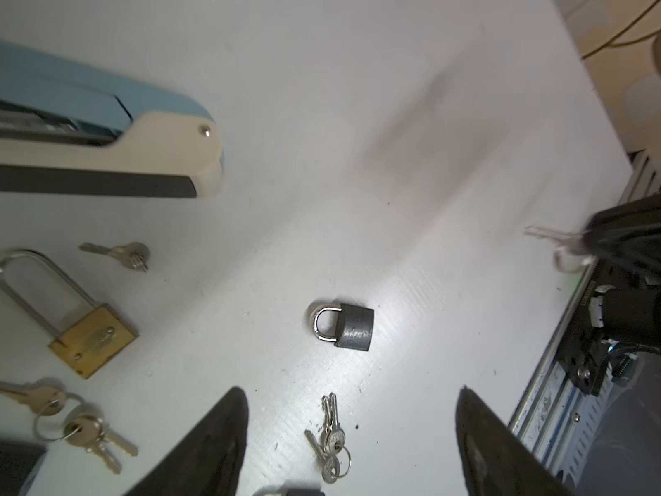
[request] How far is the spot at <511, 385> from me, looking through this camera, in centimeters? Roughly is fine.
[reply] Roughly 28 centimeters.
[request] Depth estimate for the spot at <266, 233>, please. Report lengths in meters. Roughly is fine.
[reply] 0.21 meters, roughly.
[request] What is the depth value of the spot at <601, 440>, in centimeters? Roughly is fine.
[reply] Roughly 32 centimeters from the viewpoint.
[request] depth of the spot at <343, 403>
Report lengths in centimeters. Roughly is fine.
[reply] I'd say 22 centimeters.
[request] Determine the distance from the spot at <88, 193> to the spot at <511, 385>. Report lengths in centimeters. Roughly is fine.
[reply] Estimated: 39 centimeters.
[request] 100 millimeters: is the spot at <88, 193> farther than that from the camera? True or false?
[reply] True.
